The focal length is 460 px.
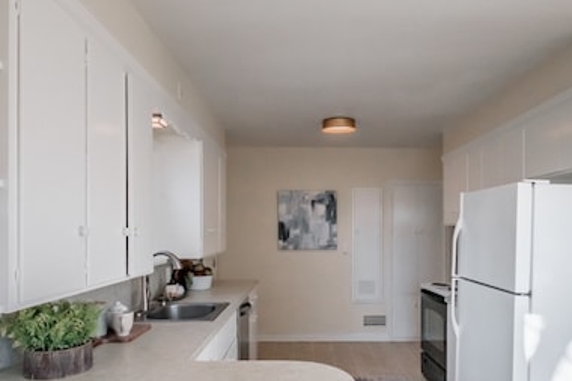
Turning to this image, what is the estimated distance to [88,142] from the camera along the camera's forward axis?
68.4 inches

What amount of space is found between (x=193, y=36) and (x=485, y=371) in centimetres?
246

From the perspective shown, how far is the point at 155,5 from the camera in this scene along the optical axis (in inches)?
90.5

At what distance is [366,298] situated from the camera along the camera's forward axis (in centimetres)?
554

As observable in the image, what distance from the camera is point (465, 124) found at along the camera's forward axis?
13.8 feet

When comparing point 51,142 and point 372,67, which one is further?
point 372,67

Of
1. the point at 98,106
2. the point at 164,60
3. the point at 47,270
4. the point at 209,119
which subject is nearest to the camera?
the point at 47,270

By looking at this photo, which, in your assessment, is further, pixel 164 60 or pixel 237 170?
pixel 237 170

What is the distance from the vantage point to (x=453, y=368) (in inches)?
129

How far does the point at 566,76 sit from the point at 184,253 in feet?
9.10

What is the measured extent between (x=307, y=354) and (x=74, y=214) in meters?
3.89

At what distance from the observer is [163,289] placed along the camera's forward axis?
11.1 feet

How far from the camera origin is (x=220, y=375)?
158cm

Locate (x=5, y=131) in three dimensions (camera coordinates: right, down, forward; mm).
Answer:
(-753, -152, 1303)

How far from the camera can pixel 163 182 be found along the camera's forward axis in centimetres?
348

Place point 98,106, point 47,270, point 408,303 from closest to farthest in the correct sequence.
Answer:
1. point 47,270
2. point 98,106
3. point 408,303

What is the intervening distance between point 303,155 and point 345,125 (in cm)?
158

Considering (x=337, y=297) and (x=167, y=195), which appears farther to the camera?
(x=337, y=297)

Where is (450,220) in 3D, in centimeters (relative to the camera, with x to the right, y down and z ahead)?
(164, 30, 443)

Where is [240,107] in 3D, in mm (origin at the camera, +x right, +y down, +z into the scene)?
(-385, -700, 4064)

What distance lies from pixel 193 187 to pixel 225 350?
131cm

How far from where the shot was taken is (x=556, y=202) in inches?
84.2

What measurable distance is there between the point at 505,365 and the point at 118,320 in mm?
1916
